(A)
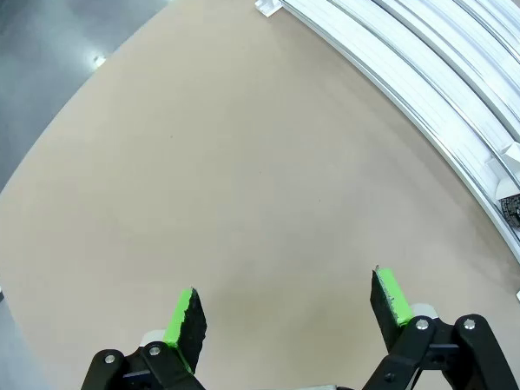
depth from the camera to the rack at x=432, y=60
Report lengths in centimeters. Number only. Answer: 23.2
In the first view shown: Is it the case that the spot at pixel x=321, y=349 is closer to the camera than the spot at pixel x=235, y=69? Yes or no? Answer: yes
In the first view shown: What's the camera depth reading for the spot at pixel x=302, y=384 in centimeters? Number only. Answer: 23.2
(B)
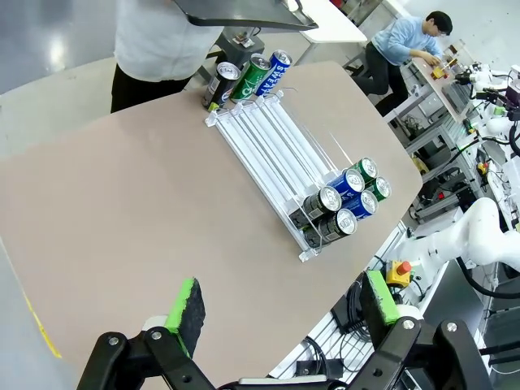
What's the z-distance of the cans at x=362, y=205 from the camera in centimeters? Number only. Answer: 56.5
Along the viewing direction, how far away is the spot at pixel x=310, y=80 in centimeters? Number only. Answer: 90.7
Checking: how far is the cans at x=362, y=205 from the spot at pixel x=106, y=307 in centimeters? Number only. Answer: 50.5
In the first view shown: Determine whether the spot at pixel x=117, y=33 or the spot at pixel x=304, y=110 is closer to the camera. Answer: spot at pixel x=304, y=110
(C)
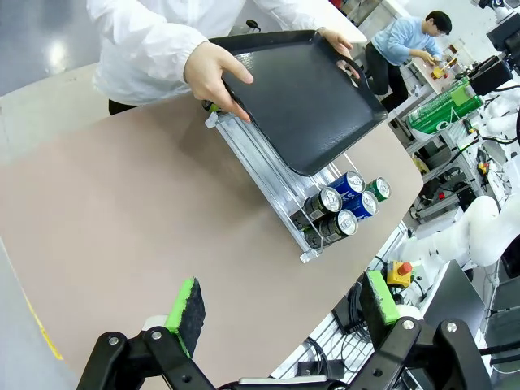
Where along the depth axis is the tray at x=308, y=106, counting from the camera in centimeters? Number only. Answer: 54.2
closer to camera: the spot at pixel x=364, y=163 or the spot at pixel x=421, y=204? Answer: spot at pixel x=364, y=163
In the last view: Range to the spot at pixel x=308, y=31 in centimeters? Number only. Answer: 62.1
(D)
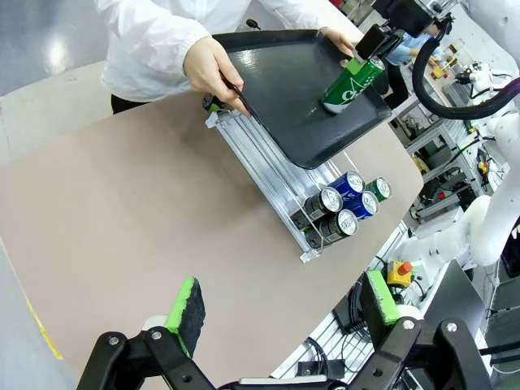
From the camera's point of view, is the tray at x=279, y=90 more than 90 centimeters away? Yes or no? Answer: no
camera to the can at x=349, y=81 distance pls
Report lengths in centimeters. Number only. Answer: 47.2
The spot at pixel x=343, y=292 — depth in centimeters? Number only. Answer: 63.7
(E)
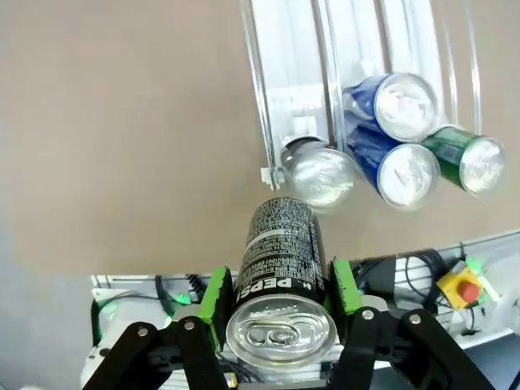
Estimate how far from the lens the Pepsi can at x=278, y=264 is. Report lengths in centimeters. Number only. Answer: 14.0
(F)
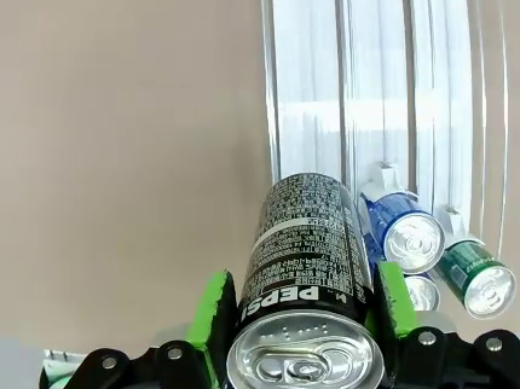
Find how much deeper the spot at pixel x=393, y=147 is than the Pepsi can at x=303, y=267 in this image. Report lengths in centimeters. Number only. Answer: 30.9
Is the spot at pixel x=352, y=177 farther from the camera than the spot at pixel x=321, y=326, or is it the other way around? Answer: spot at pixel x=352, y=177
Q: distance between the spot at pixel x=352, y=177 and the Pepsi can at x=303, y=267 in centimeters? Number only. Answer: 33.0
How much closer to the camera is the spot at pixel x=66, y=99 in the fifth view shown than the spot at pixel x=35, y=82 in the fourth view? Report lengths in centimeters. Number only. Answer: 97.0
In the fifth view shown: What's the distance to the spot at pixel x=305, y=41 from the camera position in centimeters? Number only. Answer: 31.3
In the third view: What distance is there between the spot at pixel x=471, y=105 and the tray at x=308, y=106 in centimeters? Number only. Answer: 30.1
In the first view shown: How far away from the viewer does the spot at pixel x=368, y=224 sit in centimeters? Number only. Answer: 23.6
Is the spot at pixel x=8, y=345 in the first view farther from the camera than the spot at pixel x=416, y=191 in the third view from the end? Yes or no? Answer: yes
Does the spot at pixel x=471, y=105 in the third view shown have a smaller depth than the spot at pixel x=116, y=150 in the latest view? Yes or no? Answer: yes
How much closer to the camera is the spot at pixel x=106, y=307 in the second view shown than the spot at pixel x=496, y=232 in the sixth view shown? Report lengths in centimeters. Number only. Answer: 6.4
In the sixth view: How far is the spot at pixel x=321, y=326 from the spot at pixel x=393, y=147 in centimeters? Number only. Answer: 36.2
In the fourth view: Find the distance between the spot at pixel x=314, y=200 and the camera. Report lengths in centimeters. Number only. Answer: 56.7
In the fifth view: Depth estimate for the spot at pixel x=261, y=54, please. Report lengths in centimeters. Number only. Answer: 32.1
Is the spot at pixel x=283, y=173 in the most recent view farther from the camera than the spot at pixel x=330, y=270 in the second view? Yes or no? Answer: no
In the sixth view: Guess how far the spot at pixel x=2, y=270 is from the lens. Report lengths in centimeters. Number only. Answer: 52.2
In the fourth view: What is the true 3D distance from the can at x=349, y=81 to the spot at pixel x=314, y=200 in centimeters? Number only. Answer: 23.4
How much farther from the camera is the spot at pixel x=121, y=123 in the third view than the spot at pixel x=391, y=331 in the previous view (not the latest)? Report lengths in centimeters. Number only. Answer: 44.6
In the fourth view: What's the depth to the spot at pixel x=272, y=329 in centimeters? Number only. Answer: 52.7
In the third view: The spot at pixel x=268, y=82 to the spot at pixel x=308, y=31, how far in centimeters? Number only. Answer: 23.3
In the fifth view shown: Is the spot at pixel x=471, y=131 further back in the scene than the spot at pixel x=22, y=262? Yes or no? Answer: no
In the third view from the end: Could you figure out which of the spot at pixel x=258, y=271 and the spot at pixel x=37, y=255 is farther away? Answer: spot at pixel x=258, y=271
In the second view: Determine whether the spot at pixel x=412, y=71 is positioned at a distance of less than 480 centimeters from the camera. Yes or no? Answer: yes
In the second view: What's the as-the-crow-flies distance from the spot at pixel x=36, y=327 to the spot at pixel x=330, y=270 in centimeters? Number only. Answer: 60.2
